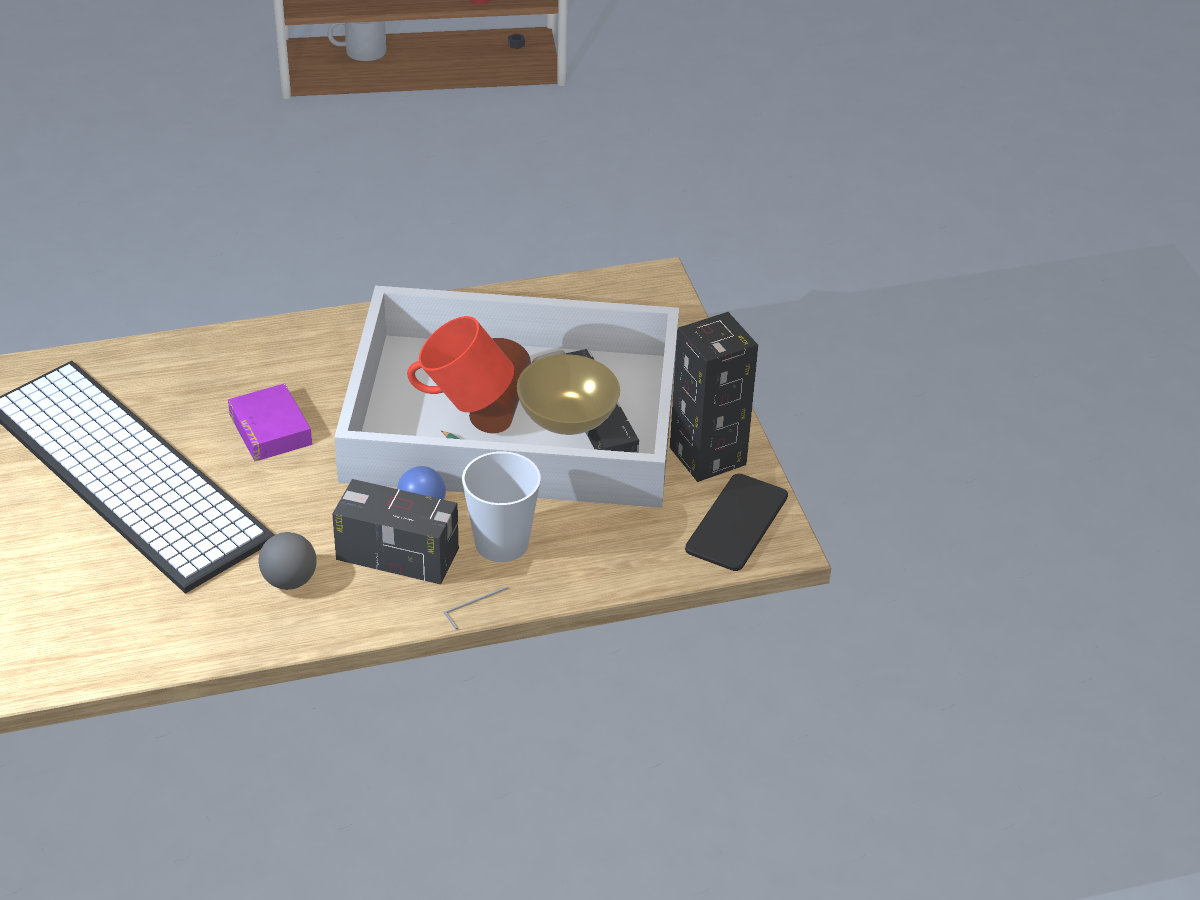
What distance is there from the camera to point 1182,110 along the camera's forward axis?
14.219ft

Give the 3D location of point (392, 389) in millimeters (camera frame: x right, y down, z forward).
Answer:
(-268, -78, 2690)

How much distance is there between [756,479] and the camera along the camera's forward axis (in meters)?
2.574

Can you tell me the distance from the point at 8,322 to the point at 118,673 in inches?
61.62

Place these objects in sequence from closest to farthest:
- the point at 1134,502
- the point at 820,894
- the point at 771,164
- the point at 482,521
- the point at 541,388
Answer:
the point at 482,521 → the point at 541,388 → the point at 820,894 → the point at 1134,502 → the point at 771,164

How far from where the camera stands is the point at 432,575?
243.1 centimetres

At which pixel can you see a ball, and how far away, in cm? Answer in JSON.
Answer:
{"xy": [287, 560], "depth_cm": 238.1}

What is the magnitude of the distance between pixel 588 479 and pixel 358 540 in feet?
0.959

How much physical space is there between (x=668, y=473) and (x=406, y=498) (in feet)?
1.148

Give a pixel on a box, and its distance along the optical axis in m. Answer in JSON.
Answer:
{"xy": [396, 531], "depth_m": 2.400}

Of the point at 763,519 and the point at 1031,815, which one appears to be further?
the point at 1031,815

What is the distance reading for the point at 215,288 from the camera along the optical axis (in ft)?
12.497

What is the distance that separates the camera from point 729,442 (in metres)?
2.560

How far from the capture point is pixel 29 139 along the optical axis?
4.148 meters

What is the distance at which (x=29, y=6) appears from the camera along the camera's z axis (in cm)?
452.3

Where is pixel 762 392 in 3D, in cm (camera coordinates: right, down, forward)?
(28.3, -10.0, 363.2)

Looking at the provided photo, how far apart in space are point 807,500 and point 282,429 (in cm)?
112.5

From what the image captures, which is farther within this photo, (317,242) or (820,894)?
(317,242)

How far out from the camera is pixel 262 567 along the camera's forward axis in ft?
7.856
